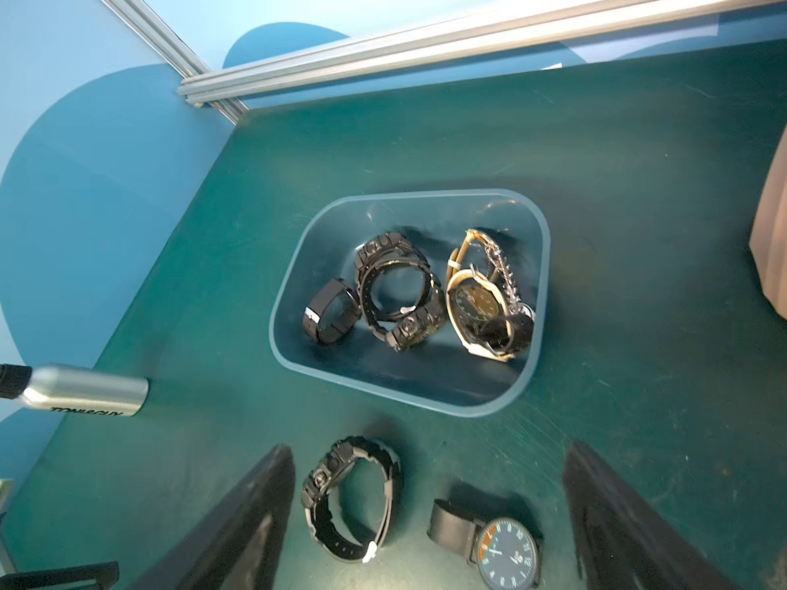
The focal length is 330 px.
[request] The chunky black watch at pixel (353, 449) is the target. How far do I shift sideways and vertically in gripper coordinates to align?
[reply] 5.3 centimetres left; 13.8 centimetres down.
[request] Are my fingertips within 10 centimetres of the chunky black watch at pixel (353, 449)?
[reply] No.
